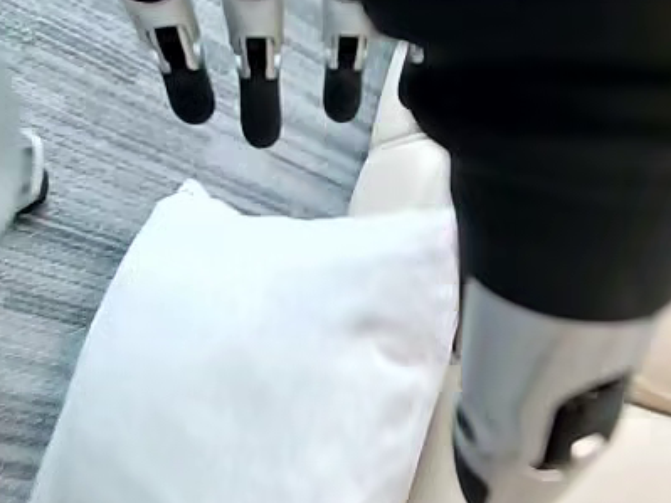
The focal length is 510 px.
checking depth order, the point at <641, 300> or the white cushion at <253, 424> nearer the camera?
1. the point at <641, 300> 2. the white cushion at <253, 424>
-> 1
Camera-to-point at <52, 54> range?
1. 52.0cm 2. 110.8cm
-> 1
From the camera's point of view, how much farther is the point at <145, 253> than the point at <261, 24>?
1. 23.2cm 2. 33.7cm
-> 2
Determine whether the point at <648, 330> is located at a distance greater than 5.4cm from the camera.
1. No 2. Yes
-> 2
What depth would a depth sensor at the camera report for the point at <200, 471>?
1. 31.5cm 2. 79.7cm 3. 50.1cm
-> 1
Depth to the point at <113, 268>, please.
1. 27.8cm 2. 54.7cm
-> 2
